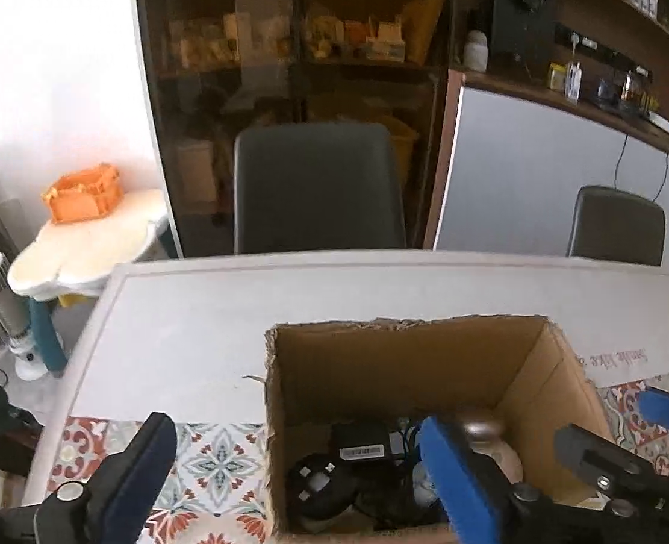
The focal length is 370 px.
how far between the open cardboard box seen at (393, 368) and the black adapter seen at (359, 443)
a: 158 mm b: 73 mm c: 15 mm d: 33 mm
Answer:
b: 73 mm
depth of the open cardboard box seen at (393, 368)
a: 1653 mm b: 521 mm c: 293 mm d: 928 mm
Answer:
c: 293 mm
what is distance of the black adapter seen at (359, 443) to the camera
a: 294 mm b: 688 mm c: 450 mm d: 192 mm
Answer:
a: 294 mm
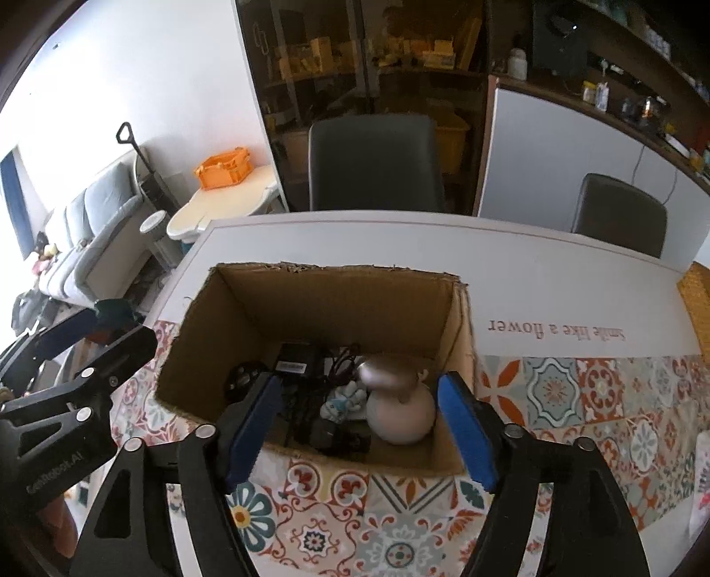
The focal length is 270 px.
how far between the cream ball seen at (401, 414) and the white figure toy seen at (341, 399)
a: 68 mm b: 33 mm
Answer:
a: 68 mm
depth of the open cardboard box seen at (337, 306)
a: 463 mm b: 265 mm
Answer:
b: 265 mm
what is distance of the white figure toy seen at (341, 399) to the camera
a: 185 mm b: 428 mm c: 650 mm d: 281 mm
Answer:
d: 281 mm
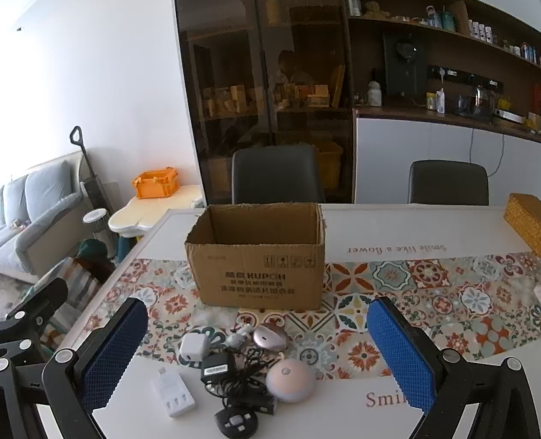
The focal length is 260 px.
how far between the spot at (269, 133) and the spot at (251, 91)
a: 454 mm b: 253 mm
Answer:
b: 253 mm
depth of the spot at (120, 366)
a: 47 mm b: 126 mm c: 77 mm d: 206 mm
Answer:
c: 77 mm
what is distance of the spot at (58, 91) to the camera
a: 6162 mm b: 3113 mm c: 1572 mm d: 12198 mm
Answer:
c: 1572 mm
